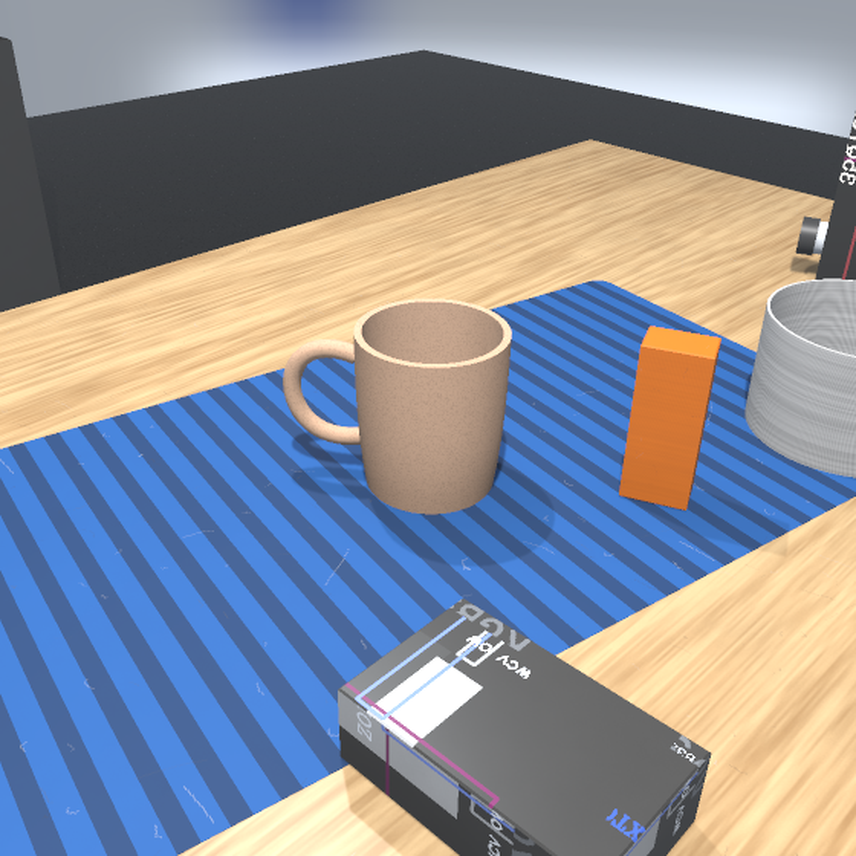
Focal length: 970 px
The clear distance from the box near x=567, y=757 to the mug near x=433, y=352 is 10.5 cm.
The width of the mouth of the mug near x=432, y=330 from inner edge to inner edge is 7.3 cm.
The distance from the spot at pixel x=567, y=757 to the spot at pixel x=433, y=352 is 26.6 cm.
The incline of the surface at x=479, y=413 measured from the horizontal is 88°.
